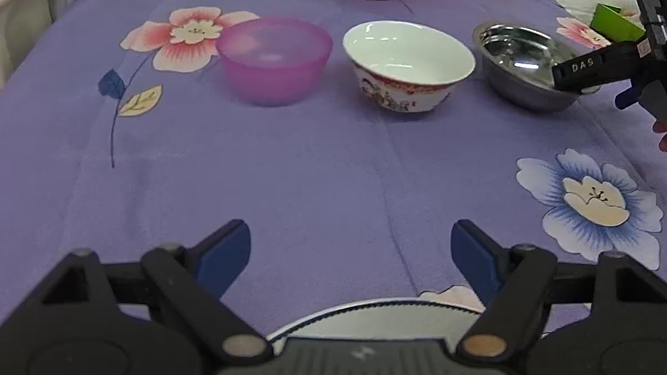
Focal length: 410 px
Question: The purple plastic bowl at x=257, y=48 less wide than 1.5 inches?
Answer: No.

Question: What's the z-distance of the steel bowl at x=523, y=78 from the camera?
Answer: Approximately 14.2 inches.

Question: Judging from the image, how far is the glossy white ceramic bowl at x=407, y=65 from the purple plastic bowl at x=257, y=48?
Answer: Approximately 5.6 inches.

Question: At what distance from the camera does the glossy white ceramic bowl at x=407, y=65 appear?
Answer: Approximately 15.2 inches.

